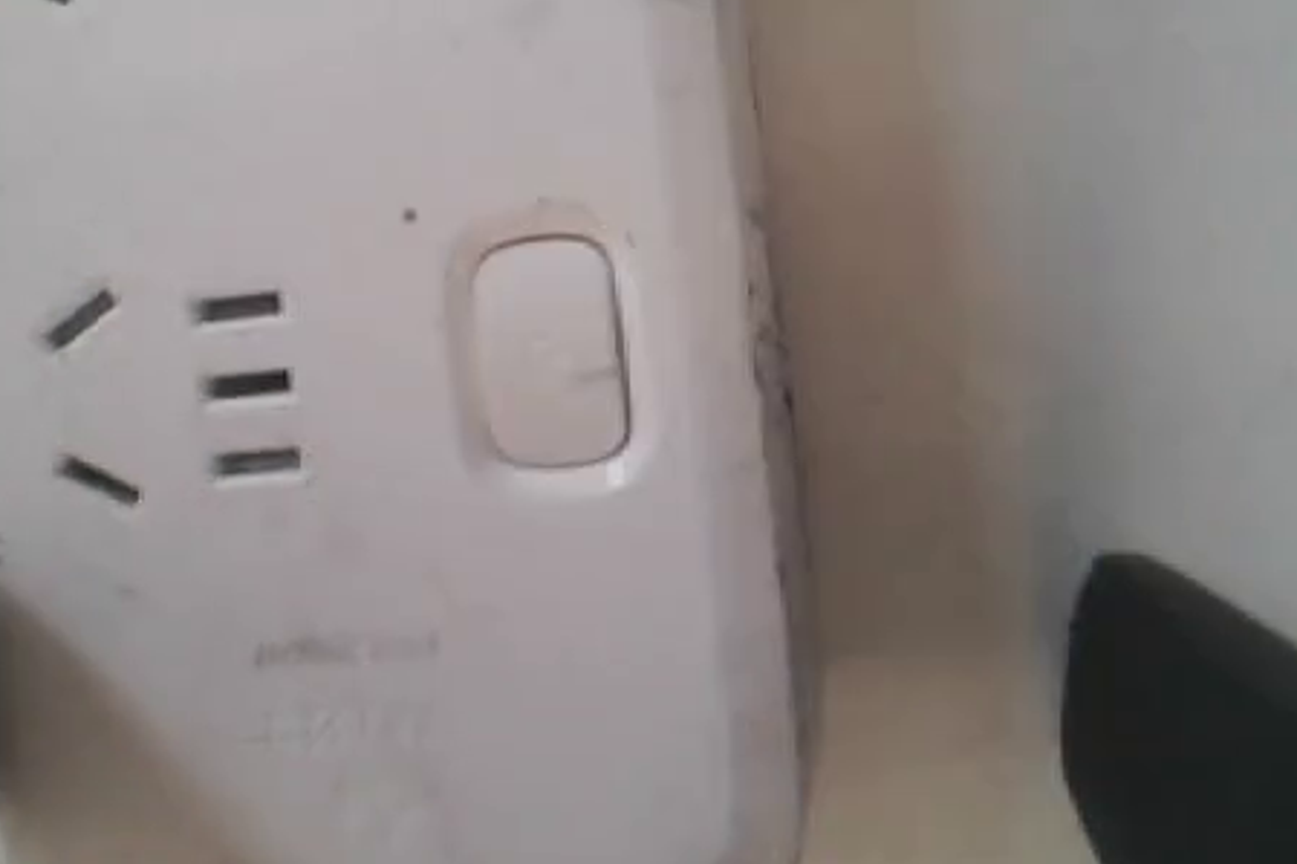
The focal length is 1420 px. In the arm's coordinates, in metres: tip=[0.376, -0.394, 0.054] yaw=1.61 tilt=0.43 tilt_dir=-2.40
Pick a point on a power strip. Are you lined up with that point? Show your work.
Power strip: pixel (345, 111)
Where the gripper would land: (528, 656)
Offset right in the picture ≈ -0.010 m
Offset up in the picture ≈ 0.044 m
Picture right, in the arm's axes = (cos(yaw), sin(yaw)) = (cos(1.61), sin(1.61)) = (-0.039, 0.999)
Picture up, in the arm's axes = (-sin(yaw), cos(yaw)) = (-0.999, -0.039)
Move = offset right × picture right + offset up × picture up = -0.010 × (-0.039, 0.999) + 0.044 × (-0.999, -0.039) = (-0.044, -0.012) m
Target = tip + move = (0.376, -0.394) + (-0.044, -0.012) = (0.332, -0.406) m
Distance to move = √((-0.044)² + (-0.012)²) = 0.046 m
Lined up (within 0.02 m)? 0.046 ≥ 0.02, so no
